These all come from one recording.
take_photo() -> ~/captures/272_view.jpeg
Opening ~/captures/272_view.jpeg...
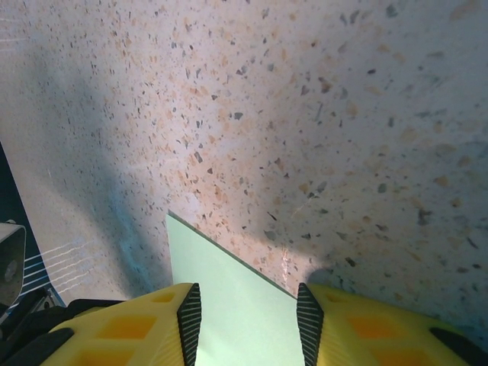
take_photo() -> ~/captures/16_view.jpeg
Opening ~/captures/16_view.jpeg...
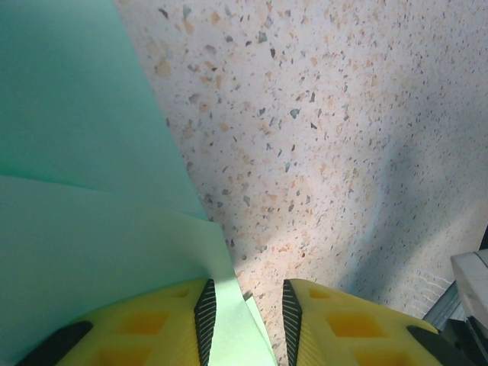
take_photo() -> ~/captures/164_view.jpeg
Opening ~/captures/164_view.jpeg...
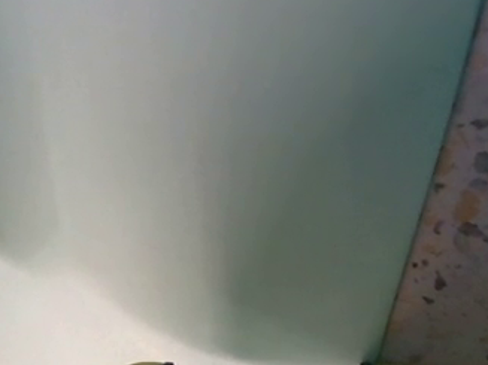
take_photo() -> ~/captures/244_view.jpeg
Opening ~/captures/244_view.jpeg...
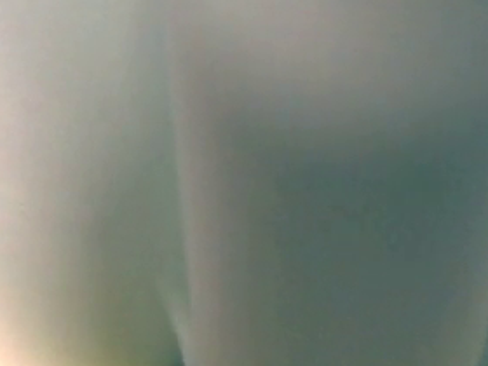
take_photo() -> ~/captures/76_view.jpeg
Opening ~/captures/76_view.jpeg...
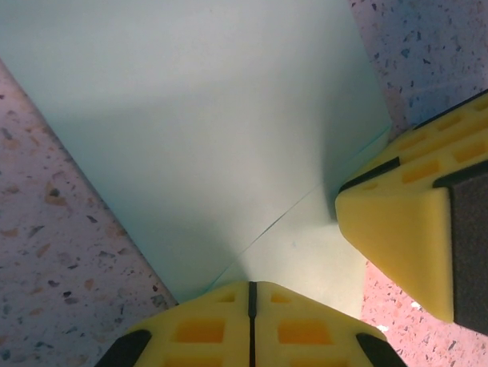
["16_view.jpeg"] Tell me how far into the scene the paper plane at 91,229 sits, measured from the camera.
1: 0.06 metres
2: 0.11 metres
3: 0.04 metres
1

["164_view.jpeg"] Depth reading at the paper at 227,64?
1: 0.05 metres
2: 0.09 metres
2

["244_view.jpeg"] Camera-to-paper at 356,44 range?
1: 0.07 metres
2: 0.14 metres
1

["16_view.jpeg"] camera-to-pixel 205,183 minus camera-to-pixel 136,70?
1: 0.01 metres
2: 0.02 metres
2

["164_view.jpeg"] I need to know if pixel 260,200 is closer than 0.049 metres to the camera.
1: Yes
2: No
2

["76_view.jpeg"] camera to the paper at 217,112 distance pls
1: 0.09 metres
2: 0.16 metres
1

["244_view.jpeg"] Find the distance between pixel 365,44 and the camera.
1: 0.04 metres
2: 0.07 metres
2

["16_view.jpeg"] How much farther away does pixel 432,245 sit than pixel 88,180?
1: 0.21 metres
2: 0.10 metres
1

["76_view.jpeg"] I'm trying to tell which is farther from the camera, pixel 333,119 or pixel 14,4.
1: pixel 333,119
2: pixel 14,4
1

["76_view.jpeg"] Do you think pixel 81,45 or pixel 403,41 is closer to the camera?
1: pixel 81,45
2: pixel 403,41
1

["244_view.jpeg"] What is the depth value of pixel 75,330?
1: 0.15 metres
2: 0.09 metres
2

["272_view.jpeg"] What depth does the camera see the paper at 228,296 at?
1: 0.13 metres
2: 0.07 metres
1

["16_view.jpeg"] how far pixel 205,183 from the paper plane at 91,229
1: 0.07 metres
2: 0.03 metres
2

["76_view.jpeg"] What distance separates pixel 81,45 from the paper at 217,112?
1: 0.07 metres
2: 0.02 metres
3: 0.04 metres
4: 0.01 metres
3

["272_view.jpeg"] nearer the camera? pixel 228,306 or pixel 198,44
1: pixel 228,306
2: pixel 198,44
2

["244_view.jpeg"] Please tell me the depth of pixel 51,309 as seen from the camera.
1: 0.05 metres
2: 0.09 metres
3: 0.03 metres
2

